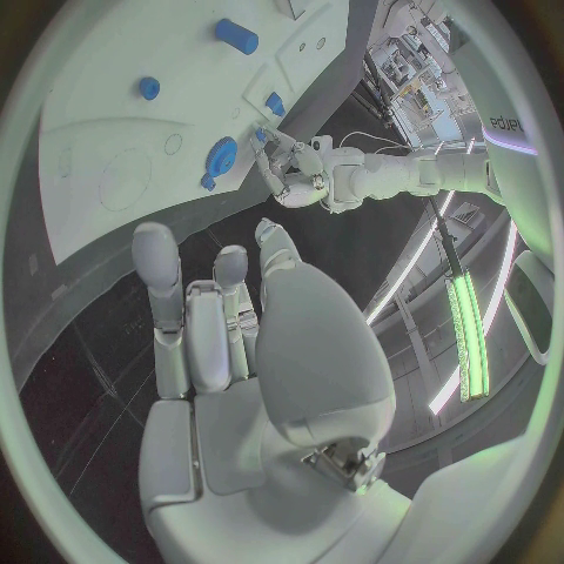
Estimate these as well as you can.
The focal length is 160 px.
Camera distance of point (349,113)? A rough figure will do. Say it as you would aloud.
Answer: fifty-one centimetres
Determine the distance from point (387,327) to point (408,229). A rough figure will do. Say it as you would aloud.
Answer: two hundred seven centimetres
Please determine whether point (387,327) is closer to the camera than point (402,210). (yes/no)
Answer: no
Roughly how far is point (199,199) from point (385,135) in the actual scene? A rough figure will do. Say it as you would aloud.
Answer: eighty-one centimetres
